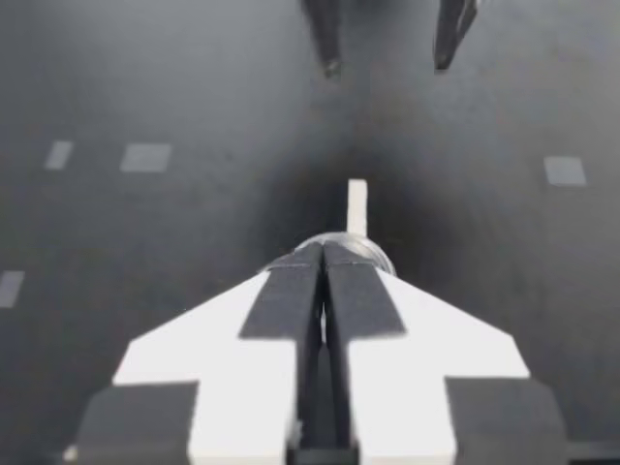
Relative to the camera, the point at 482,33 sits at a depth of 37.1 cm.
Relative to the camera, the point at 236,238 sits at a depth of 28.5 cm.
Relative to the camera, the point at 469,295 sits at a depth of 26.8 cm.
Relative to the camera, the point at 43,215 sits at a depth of 29.4 cm.
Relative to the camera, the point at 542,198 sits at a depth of 29.8 cm.
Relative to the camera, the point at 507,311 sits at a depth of 26.3 cm.
